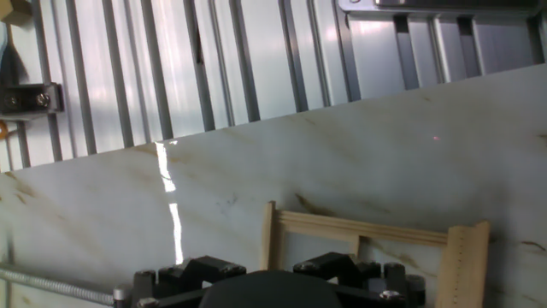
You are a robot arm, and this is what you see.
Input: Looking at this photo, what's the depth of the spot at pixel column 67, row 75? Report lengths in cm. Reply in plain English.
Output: Measured from the camera, the spot at pixel column 67, row 75 is 36.4 cm away.
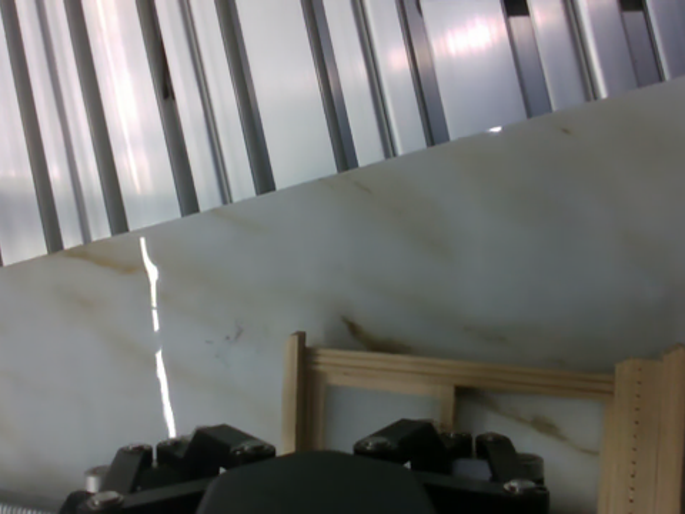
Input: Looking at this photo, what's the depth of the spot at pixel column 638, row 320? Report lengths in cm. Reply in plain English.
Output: Measured from the camera, the spot at pixel column 638, row 320 is 24.2 cm away.
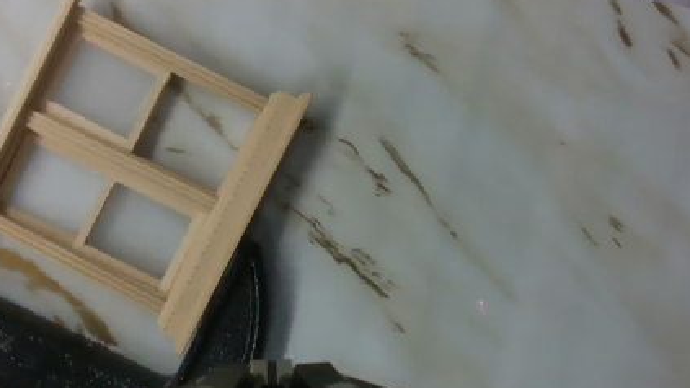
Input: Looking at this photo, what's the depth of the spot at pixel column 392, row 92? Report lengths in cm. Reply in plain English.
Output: Measured from the camera, the spot at pixel column 392, row 92 is 42.6 cm away.
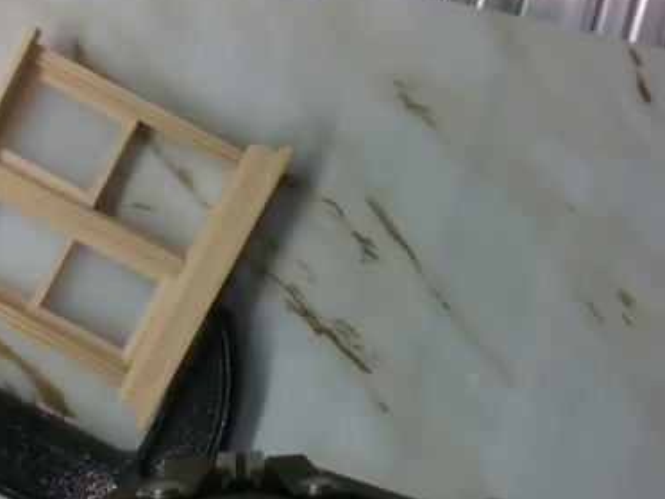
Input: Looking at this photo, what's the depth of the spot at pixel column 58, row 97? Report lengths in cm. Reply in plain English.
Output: Measured from the camera, the spot at pixel column 58, row 97 is 40.4 cm away.
